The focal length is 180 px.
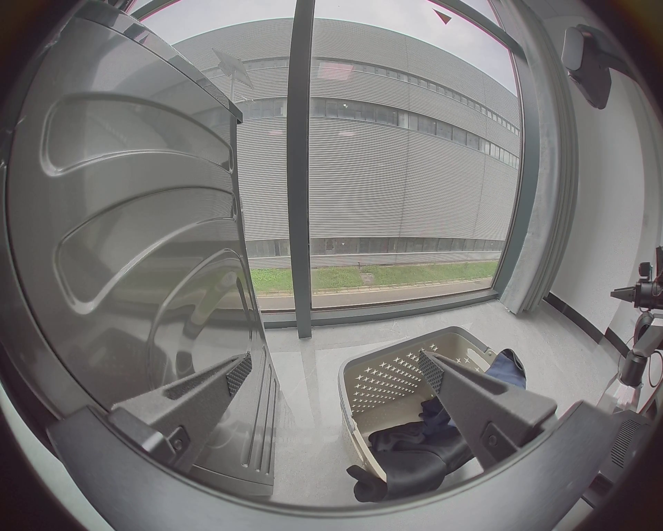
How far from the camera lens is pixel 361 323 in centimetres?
93.4

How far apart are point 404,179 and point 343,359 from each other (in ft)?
2.785

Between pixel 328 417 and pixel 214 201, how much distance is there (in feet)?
2.215

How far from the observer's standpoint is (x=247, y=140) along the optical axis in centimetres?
55.8

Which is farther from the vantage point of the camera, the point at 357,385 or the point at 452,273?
the point at 452,273

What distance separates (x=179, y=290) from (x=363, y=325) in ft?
2.908

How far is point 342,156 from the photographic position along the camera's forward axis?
67.3 centimetres

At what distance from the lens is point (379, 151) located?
68.1 cm

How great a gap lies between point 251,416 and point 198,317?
10.36 inches

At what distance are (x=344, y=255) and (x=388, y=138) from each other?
57.3 centimetres

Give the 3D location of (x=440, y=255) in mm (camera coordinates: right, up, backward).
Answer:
(637, 58, -944)

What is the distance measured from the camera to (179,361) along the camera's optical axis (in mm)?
133

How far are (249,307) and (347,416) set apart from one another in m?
0.284

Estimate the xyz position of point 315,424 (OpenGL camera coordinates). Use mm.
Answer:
(-49, -517, -465)

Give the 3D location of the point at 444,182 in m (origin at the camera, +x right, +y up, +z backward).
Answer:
(0.574, 0.421, -0.769)

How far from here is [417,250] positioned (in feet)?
2.977

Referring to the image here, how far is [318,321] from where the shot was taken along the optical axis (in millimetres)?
902

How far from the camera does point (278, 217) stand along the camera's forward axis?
693 millimetres

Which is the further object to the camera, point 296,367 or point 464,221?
point 464,221

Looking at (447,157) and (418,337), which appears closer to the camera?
(418,337)

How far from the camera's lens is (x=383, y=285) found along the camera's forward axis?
0.967 meters

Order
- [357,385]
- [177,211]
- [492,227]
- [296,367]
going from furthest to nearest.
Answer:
[492,227], [296,367], [357,385], [177,211]

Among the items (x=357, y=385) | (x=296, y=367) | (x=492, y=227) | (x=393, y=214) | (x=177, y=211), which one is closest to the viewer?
(x=177, y=211)
